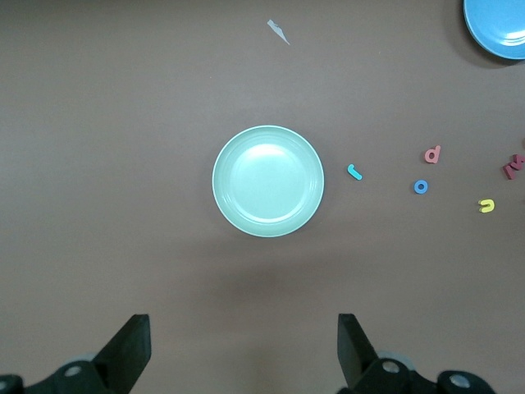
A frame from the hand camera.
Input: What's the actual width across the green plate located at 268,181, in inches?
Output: 7.8in
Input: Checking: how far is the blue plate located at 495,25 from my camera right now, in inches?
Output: 21.5in
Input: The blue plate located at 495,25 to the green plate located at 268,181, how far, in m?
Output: 0.476m
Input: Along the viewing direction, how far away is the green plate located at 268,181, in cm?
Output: 58.2cm
